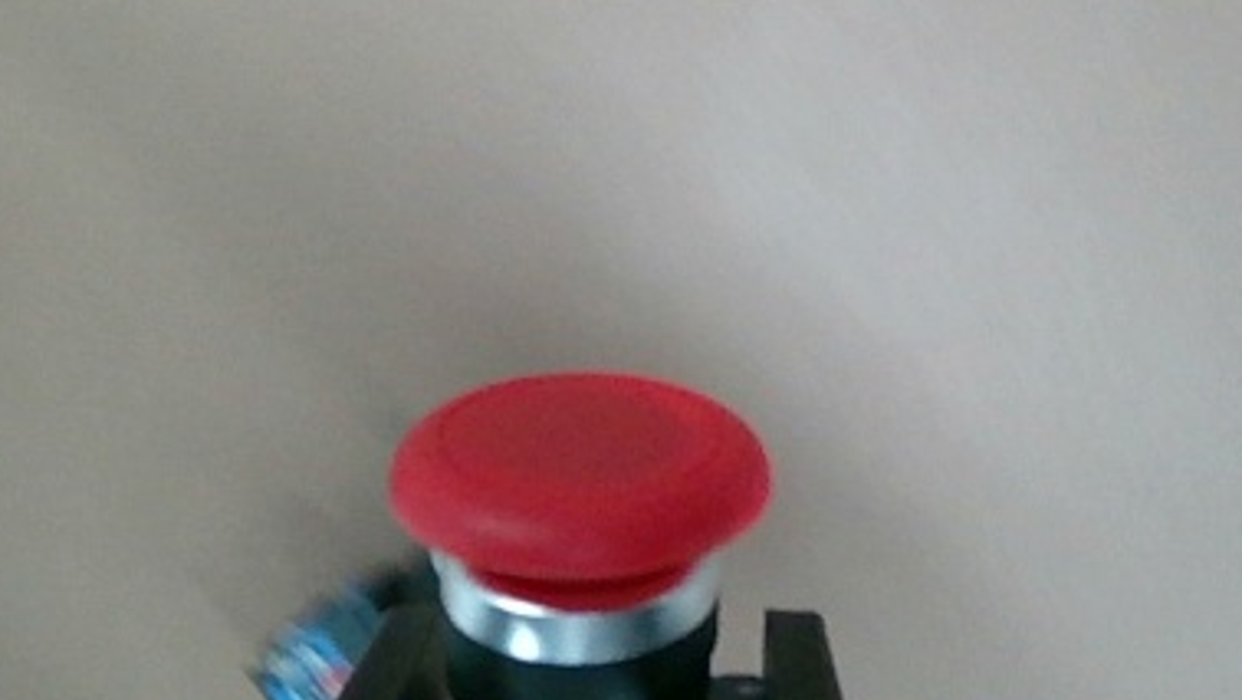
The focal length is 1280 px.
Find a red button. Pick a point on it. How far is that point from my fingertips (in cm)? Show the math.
Where the fingertips would meet: pixel (611, 688), depth: about 16.4 cm
Red button: pixel (579, 491), depth: about 12.4 cm
Ahead = object depth - fingertip depth = 12.4 - 16.4 = -4.0 cm
Right of the fingertips: about 0.0 cm
Down from the fingertips: about -3.4 cm
Straight-line distance = sqrt(ahead^2 + right^2 + down^2) = sqrt((-4.0)^2 + 0.0^2 + (-3.4)^2) = 5.2 cm
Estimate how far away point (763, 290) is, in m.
0.35
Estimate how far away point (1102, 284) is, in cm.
35.1
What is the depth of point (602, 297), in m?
0.36
